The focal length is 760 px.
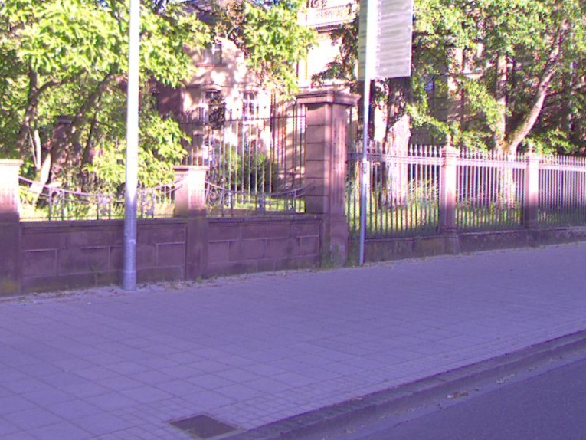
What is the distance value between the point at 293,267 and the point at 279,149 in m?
2.41

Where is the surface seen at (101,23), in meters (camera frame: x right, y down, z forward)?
(-2.14, -2.13, 8.26)

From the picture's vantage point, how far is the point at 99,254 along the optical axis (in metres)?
9.24

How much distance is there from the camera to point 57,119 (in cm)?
1753

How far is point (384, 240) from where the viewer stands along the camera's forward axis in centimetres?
1405

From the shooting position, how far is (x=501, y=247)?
16.8 m

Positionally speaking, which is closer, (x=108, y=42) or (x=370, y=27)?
(x=108, y=42)

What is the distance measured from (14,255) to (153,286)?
6.00ft

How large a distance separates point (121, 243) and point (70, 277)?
0.85 m

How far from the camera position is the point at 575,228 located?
2032 centimetres

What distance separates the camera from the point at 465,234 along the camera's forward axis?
16.2 m

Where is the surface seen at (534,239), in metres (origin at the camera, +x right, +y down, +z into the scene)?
(5.29, 0.39, 18.54)

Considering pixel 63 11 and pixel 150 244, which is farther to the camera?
pixel 150 244

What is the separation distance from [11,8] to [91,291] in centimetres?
324

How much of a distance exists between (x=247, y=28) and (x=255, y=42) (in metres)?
0.86

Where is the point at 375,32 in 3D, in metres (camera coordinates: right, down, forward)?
(1.33, -3.00, 13.01)

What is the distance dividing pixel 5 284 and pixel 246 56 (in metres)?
5.10

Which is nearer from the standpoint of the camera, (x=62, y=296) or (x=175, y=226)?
(x=62, y=296)

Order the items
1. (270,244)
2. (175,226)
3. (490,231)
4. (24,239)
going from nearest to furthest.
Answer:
1. (24,239)
2. (175,226)
3. (270,244)
4. (490,231)

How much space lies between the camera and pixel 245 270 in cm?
1128

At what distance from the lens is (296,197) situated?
1224cm

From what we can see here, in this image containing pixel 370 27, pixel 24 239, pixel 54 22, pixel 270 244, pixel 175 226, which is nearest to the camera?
pixel 54 22

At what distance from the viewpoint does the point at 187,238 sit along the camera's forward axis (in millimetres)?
10388
